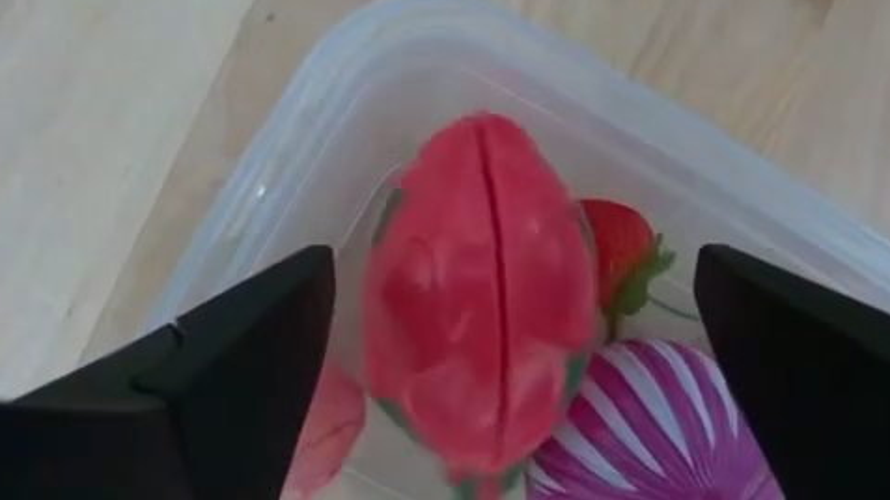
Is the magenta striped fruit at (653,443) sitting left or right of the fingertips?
Right, no doubt.
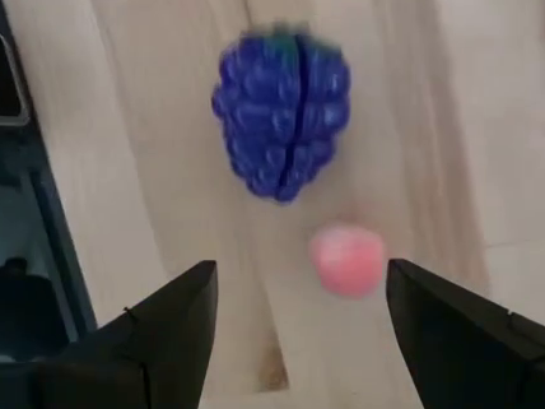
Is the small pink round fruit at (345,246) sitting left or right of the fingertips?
Right, no doubt.
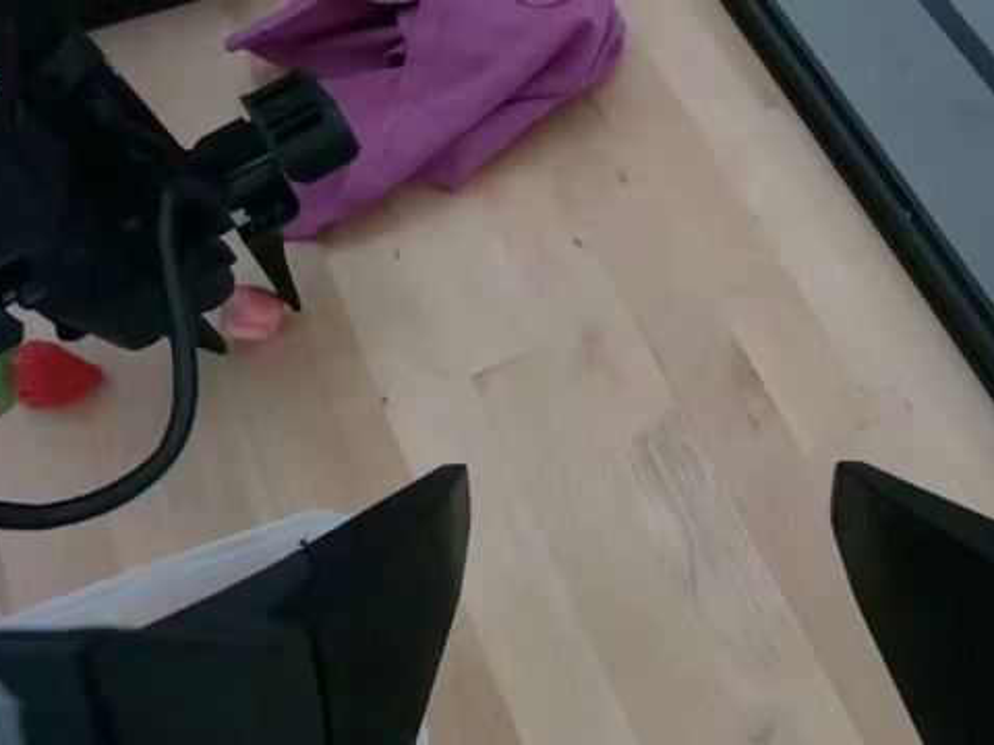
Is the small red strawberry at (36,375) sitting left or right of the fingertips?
Left, no doubt.
